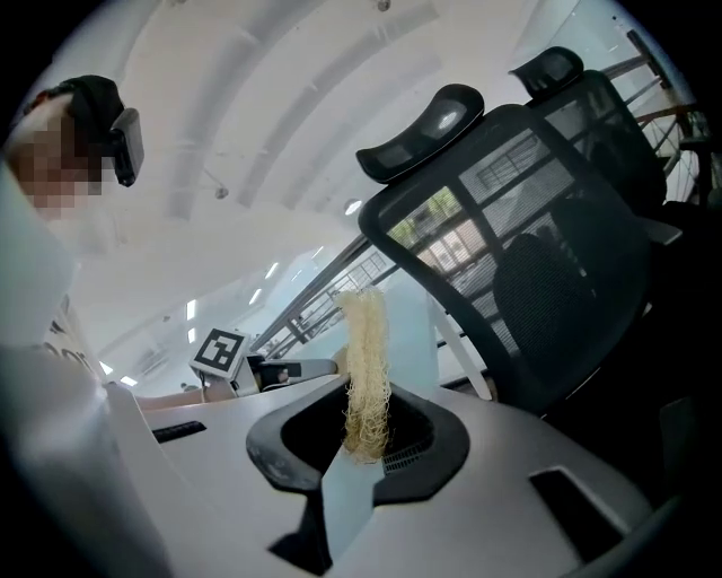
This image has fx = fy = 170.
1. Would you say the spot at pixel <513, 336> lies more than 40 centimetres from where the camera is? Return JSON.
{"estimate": false}
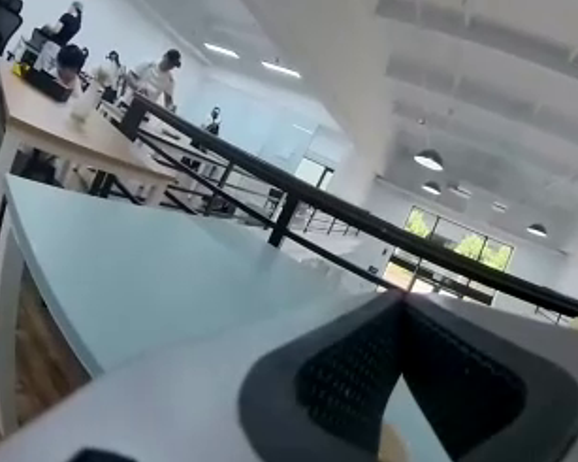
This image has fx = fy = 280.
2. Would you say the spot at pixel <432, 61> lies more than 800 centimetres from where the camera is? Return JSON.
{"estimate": false}
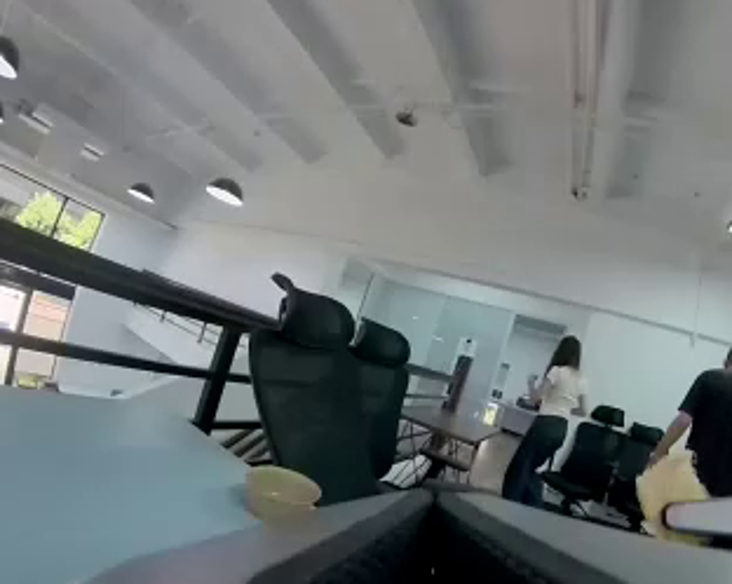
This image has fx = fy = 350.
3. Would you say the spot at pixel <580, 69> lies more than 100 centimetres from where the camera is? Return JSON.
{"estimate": true}
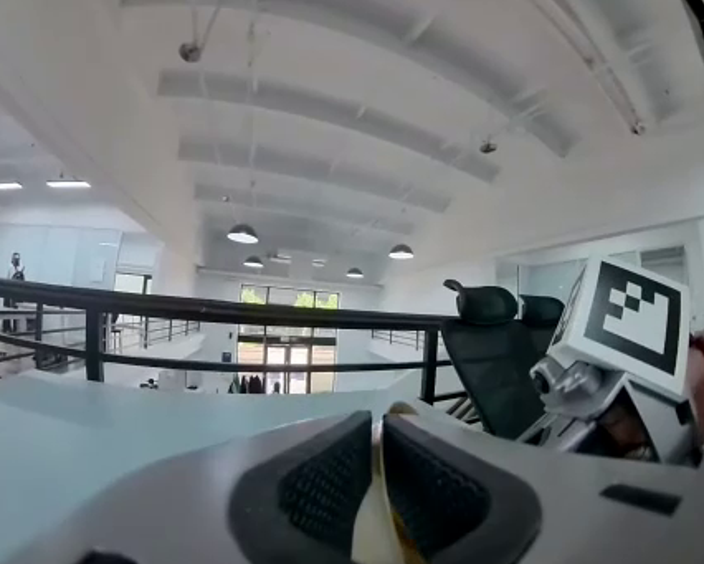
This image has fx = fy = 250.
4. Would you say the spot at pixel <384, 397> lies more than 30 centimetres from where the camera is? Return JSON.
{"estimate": true}
